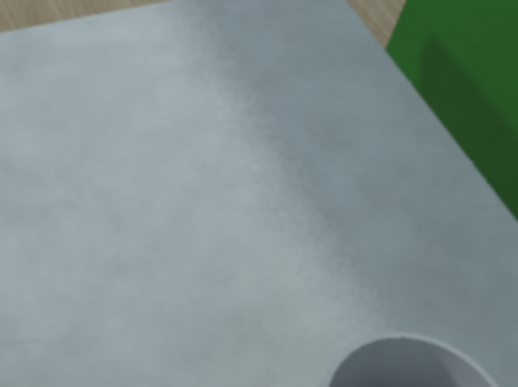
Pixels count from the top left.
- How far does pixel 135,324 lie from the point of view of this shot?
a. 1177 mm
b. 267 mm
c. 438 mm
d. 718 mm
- c.
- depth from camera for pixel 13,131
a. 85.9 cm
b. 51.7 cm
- b.
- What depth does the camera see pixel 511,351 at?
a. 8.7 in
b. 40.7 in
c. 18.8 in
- c.
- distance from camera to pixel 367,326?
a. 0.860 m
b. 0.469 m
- b.
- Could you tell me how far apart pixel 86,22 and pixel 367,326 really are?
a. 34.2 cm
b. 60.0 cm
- a.
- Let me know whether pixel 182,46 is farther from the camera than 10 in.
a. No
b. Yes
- b.
